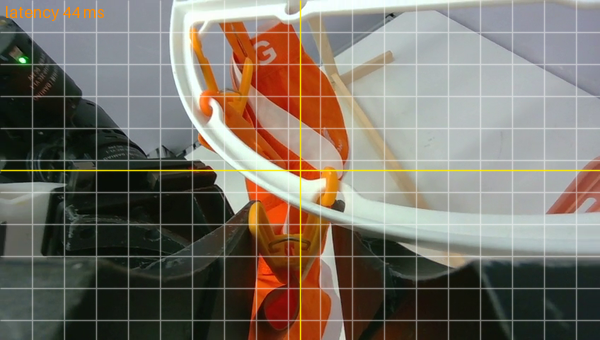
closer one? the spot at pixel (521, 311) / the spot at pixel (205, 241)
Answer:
The spot at pixel (521, 311) sits closer.
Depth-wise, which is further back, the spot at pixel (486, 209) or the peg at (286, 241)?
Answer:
Looks like the spot at pixel (486, 209).
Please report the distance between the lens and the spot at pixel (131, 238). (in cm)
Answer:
16.9 centimeters, roughly.
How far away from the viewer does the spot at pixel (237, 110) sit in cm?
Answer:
I'd estimate 16.2 centimeters.
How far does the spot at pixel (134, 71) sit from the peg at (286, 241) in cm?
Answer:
Straight line: 65.4 centimeters.
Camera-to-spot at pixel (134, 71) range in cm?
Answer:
63.8 centimeters.
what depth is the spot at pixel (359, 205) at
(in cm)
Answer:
Looks like 10.6 centimeters.
